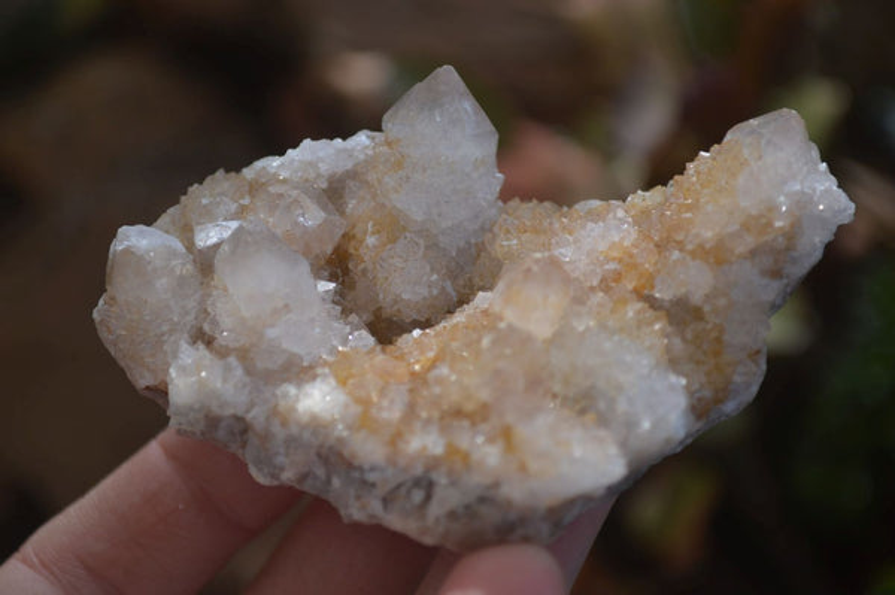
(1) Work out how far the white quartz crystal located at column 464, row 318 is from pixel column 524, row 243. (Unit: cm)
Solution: 1.7 centimeters
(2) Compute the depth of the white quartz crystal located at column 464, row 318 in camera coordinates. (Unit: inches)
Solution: 7.1 inches
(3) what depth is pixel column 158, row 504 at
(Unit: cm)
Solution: 21.2 centimeters
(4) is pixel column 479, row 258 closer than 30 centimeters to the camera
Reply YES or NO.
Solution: YES
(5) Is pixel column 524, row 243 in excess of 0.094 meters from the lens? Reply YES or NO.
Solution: YES
